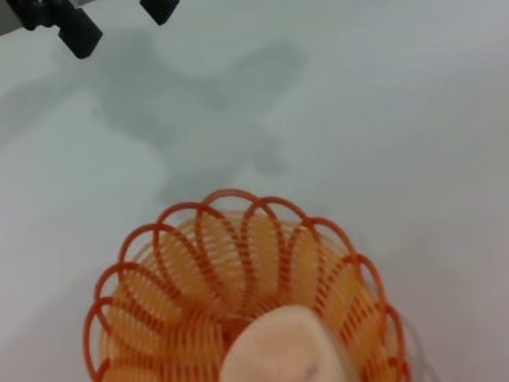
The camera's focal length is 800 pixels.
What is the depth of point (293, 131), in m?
0.568
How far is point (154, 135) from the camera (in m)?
0.600
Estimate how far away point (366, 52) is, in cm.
63.5
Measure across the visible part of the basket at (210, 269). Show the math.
Actual size ≈ 13.4 cm
Edges: (95, 302), (386, 302)
Size in pixels = 386 - 95 = 291 px
